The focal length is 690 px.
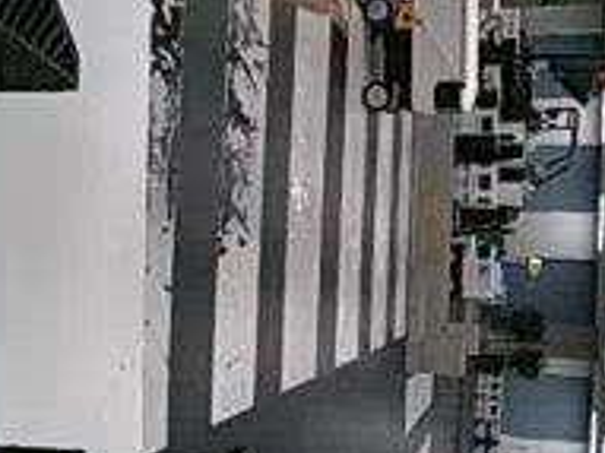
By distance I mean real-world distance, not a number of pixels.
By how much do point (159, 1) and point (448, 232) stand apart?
6.534 meters

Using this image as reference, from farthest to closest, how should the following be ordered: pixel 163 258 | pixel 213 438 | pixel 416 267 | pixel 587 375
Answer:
pixel 587 375 > pixel 416 267 > pixel 213 438 > pixel 163 258

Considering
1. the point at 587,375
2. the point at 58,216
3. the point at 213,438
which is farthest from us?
the point at 587,375

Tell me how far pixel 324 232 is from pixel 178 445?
177.6cm

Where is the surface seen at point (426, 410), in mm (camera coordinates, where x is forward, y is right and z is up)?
(7863, 1442, -2148)

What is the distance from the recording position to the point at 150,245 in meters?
2.076

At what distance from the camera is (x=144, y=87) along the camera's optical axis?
0.611 meters

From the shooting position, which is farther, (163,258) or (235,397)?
(235,397)

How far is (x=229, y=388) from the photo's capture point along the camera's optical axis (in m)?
2.623

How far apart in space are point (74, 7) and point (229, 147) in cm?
208.5

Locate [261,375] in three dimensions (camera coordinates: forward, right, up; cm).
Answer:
(293.4, -17.5, -64.1)

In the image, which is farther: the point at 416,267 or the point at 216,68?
the point at 416,267

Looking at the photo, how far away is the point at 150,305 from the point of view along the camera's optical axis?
6.804 feet

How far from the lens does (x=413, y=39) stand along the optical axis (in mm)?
4407

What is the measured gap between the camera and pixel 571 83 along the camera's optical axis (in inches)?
244.23

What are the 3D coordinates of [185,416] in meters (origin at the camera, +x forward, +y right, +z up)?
(2.290, -0.391, -0.639)

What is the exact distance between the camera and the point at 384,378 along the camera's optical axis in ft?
17.928

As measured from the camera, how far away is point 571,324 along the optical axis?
13042 millimetres

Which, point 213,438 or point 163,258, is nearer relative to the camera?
point 163,258

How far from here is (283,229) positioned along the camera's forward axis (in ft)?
10.382

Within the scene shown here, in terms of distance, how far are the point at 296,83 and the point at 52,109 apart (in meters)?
2.856

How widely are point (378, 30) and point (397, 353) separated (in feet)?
9.036

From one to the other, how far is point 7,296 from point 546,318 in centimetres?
1384.8
